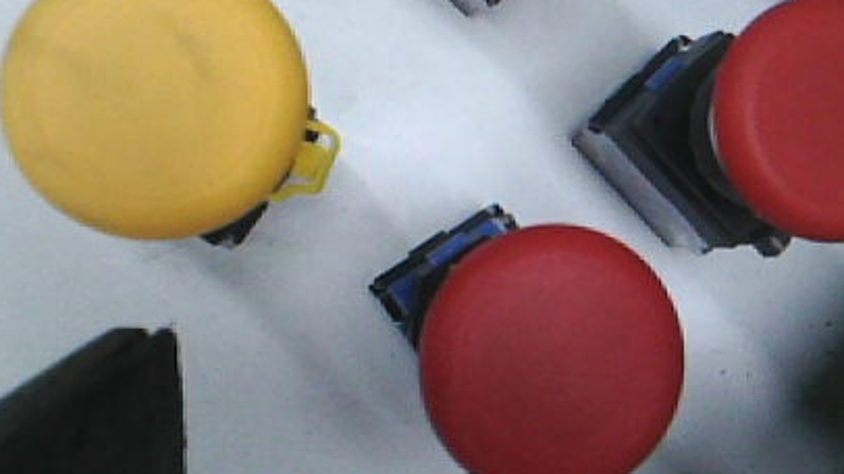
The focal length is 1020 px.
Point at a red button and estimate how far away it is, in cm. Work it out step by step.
Pixel: (554, 356)
Endpoints: (423, 361), (682, 361)
Span in pixels = 682 − 423 = 259 px
Physical span ≈ 3.7 cm
Depth = focal length × physical span ÷ span in pixels = 1020 × 3.7 ÷ 259 = 14.6 cm
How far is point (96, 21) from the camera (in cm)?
13.2
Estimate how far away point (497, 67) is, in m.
0.222
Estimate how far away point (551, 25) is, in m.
0.225
